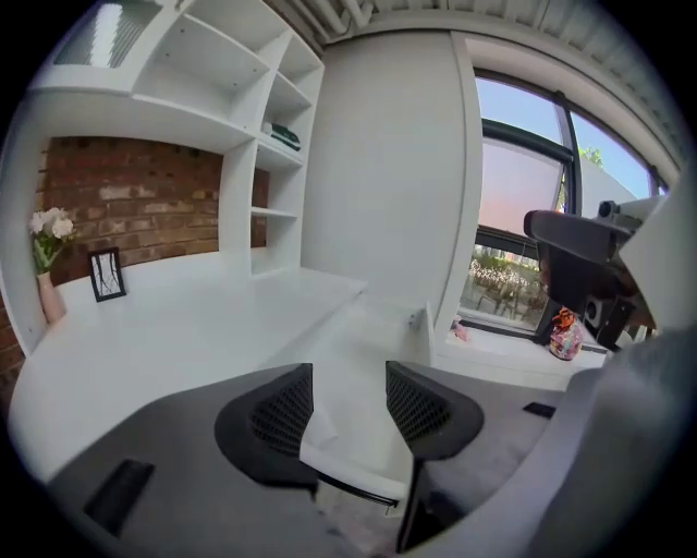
1. Is the distance from the camera to point (251, 308) smaller than the distance from the camera to point (484, 262)?
Yes.
2. Is point (279, 350) in front of point (346, 371), as seen from the camera?
Yes.
3. Compute the depth of point (211, 303) in camera coordinates. Use cm.
35.3
